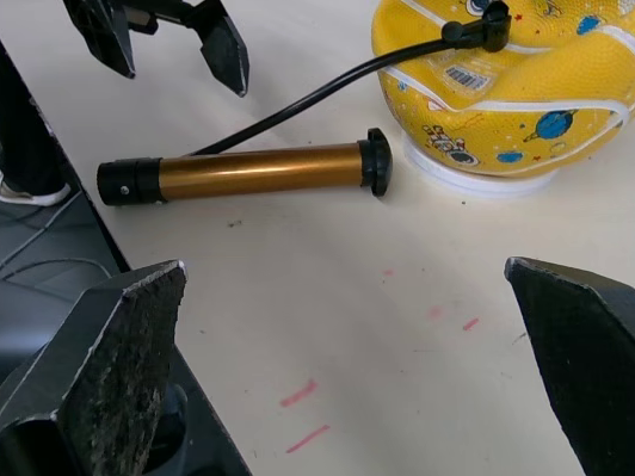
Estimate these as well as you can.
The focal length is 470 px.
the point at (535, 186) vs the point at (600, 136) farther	the point at (535, 186)
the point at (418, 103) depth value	0.28 metres
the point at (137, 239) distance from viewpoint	0.30 metres
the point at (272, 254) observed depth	0.29 metres
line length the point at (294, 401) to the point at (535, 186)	0.22 metres
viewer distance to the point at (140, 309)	0.08 metres
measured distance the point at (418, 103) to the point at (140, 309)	0.24 metres
